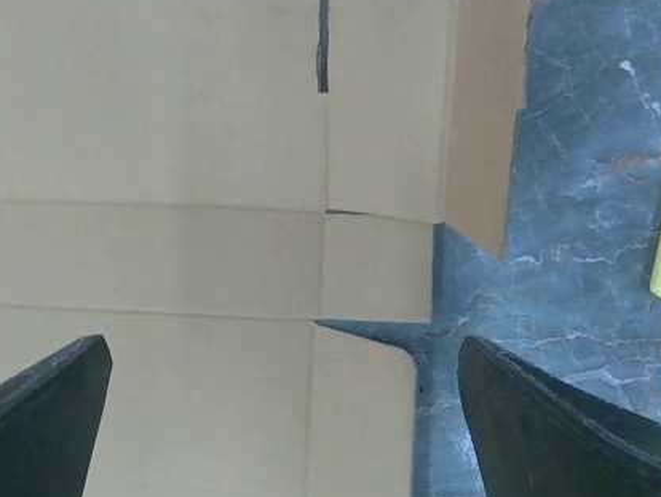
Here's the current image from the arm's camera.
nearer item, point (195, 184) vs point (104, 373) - Point (104, 373)
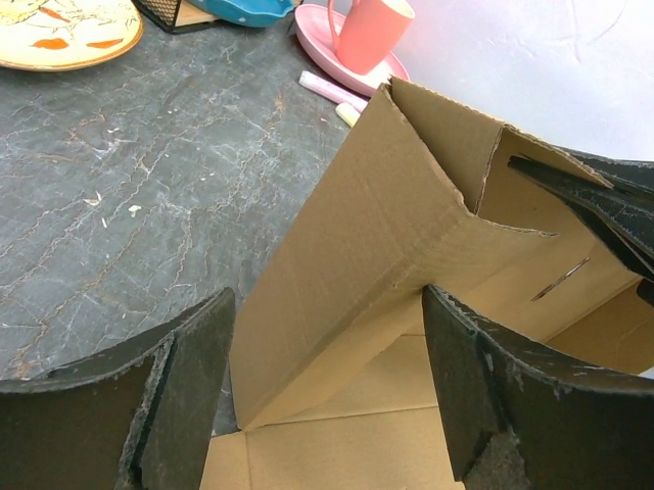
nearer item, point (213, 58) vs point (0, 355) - Point (0, 355)
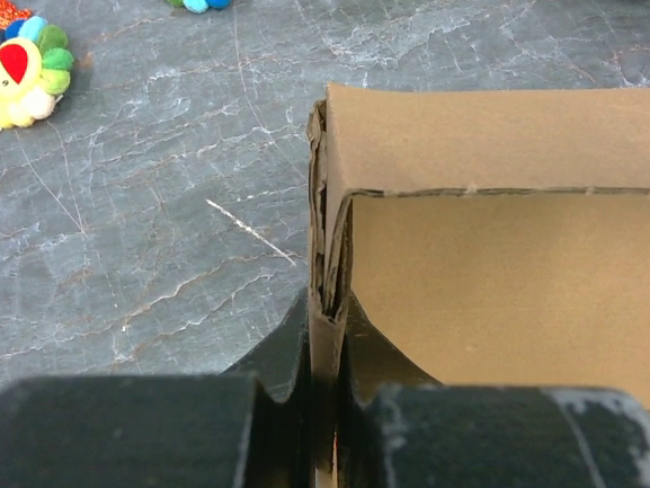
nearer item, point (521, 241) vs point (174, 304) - Point (521, 241)
